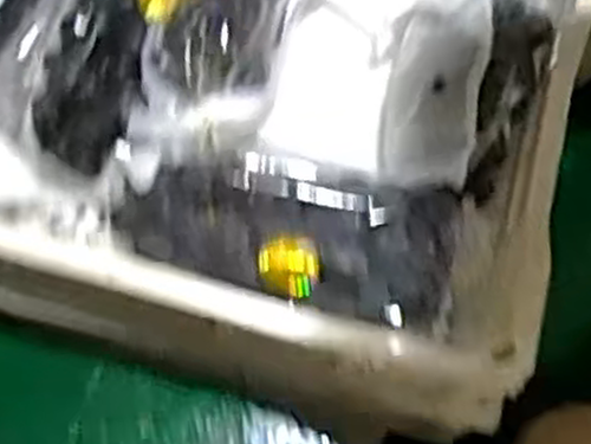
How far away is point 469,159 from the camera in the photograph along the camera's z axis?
2.045ft

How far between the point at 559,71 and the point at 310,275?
21.8 centimetres

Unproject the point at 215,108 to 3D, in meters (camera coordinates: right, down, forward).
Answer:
(-0.053, -0.075, 0.615)

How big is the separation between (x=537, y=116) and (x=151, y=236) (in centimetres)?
27.4

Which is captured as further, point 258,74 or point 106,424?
point 106,424

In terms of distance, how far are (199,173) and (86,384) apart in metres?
0.305

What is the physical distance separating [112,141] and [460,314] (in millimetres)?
281

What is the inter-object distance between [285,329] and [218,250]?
81mm

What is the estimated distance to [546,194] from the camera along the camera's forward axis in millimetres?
603

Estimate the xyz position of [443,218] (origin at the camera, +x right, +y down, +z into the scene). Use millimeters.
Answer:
(97, -3, 621)

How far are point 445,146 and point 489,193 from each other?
0.244 ft

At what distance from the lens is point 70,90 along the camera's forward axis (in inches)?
25.15

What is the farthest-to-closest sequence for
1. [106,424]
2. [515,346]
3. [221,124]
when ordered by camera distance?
[106,424] → [221,124] → [515,346]

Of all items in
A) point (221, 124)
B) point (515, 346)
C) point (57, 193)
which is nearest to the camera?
point (515, 346)

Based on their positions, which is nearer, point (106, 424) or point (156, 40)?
point (156, 40)

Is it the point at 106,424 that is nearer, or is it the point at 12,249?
the point at 12,249

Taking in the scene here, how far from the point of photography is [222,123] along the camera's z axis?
61.7 cm

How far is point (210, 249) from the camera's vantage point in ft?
2.093

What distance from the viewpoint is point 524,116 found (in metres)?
0.683

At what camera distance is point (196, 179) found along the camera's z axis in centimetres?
62.9

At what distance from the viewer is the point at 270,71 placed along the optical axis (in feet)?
2.063

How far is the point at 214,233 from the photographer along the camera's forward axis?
63.9 centimetres

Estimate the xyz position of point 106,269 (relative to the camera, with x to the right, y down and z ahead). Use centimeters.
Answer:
(-11.7, 2.9, 58.6)
